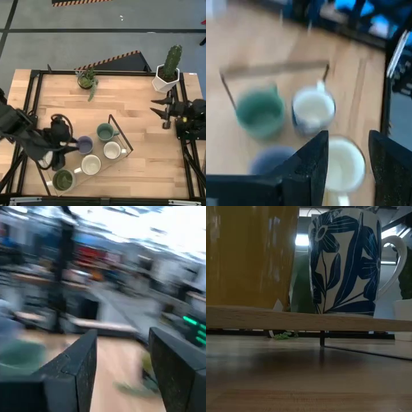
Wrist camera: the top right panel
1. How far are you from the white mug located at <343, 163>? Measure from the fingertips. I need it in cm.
Roughly 34.2 centimeters.
